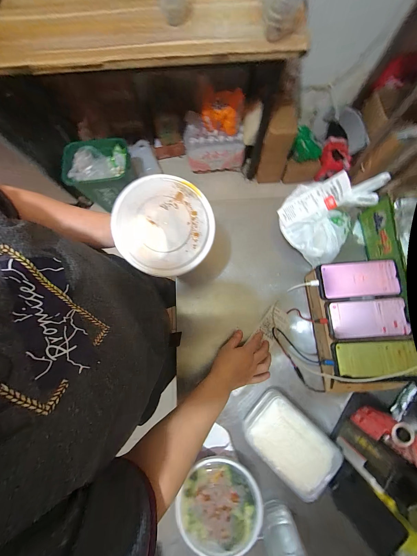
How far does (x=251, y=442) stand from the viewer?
0.418 meters

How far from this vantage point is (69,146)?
3.425 ft

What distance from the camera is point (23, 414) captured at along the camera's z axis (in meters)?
0.158

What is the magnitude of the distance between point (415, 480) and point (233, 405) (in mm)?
310

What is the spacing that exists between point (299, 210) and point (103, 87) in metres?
1.355

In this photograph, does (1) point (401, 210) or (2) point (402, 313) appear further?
(1) point (401, 210)

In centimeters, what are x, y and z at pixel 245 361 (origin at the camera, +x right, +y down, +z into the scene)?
(7.6, 17.1, 42.6)

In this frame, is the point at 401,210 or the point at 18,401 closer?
the point at 18,401

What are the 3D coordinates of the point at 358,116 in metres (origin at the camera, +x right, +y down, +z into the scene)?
(0.768, -0.826, 1.066)

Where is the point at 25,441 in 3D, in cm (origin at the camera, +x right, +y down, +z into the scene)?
(-13.2, 11.8, 15.1)

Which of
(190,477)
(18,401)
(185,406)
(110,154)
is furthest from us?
(110,154)

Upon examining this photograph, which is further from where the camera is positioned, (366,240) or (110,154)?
(110,154)

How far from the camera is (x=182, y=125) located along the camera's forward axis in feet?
4.102

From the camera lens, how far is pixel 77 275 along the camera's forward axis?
0.241 metres

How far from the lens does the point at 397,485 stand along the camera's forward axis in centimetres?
33.0

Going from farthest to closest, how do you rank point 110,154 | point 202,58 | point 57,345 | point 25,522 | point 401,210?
point 110,154 > point 202,58 > point 401,210 > point 57,345 > point 25,522

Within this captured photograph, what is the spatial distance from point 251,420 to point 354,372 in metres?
0.223

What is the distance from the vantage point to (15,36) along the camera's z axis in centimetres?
75.8

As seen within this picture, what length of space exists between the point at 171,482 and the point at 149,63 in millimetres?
1141

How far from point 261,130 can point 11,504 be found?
1.387 meters

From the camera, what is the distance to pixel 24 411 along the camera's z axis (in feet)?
0.523

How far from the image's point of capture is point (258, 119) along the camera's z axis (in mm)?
1071
